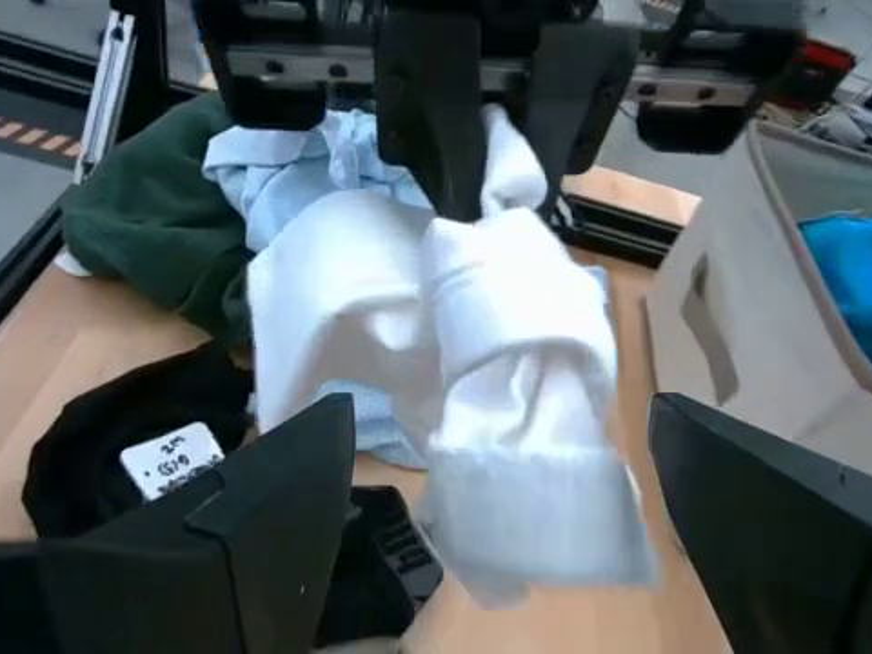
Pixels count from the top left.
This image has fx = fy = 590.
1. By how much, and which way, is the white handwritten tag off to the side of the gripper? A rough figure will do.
Just about 16 cm left.
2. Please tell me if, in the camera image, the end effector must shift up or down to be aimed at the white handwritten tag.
Down, in its own frame.
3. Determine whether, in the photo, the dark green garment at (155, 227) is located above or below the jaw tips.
In the photo, the dark green garment at (155, 227) is above the jaw tips.
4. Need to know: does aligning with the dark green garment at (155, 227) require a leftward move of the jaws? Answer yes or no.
yes
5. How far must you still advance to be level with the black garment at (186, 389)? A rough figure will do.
It's 22 cm.
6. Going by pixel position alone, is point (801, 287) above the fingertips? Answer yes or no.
Yes.
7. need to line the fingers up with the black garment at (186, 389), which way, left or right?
Left.
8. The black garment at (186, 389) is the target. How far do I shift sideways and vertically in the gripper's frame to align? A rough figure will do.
It's 16 cm left and 10 cm down in the gripper's frame.
